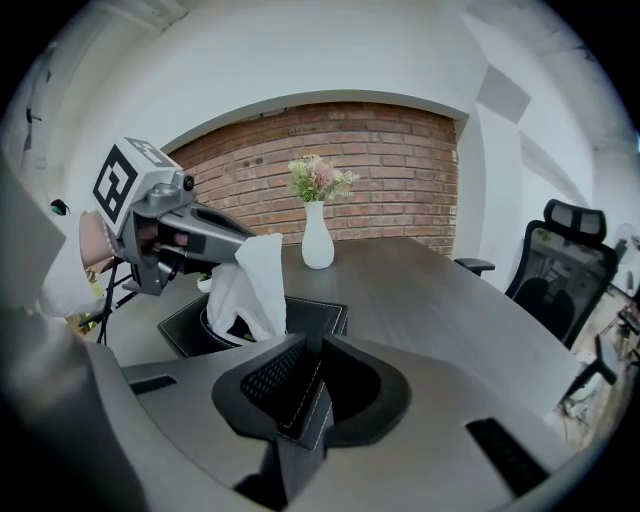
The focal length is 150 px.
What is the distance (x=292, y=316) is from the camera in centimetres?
14.4

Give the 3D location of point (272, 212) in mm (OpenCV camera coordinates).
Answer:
(-230, -235, 716)

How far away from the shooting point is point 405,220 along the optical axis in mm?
700

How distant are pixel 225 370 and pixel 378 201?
0.782 m

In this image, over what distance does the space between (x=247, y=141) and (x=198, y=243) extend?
2.541 ft

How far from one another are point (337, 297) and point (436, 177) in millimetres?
813

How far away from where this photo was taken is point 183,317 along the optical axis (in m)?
0.143

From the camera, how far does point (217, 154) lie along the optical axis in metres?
0.604

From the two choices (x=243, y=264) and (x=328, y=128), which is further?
(x=328, y=128)

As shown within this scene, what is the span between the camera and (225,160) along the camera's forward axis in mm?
619

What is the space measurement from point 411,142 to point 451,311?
0.775 metres

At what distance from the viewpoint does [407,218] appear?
695 mm

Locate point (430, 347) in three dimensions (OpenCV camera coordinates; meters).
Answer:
(0.168, 0.132, 0.176)

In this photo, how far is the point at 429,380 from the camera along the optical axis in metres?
0.043

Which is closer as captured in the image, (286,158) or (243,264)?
(243,264)

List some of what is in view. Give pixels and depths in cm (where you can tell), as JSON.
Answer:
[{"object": "office chair", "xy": [564, 262]}, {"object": "box", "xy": [312, 313], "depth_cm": 14.6}]

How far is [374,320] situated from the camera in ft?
0.821

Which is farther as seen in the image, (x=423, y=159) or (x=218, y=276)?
(x=423, y=159)
